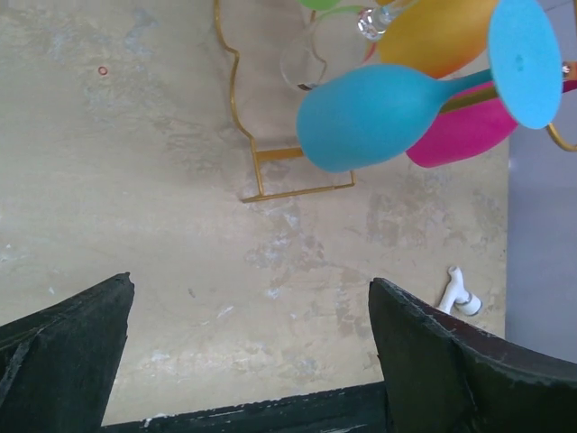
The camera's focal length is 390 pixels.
The spot at (361, 190) is how far from the camera (inches)? Roughly is fine.

Somewhere near 24 inches.

What distance separates the spot at (444, 48) from the camera (inches)? Roughly is fine.

Roughly 14 inches.

How far does the spot at (464, 362) lie from the point of view of this shot (inches)? Roughly is fine.

Somewhere near 3 inches.

Need the camera-distance difference: the spot at (544, 350) minus the spot at (291, 272). Give it in inches. Roughly is fine.

10 inches, approximately.

